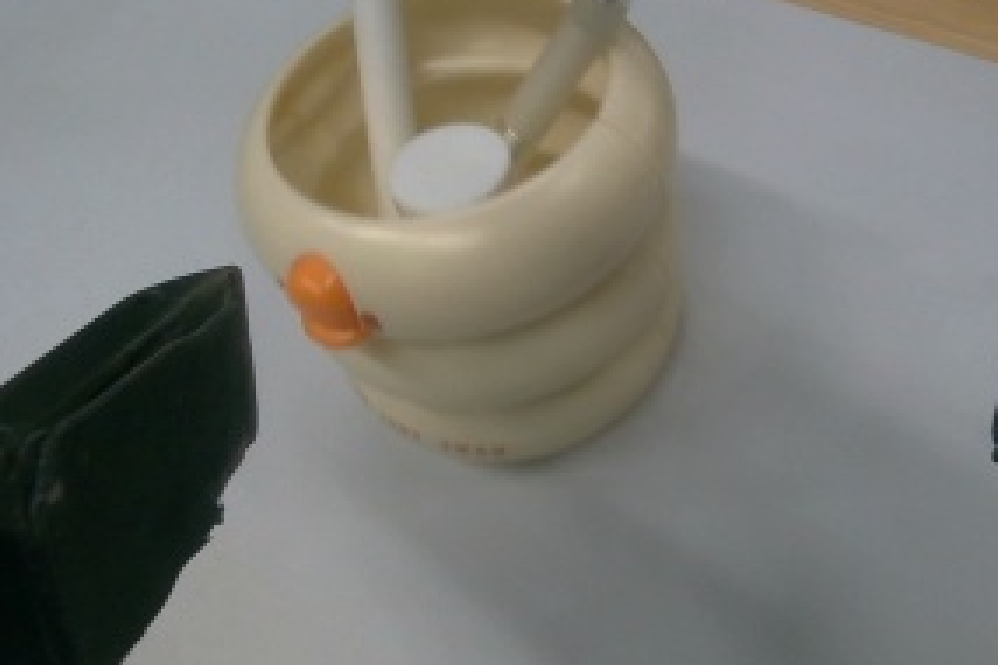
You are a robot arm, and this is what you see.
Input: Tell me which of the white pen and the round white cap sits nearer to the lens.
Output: the round white cap
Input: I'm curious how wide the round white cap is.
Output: 23 mm
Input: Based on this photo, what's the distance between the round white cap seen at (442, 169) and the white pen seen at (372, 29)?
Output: 50 mm
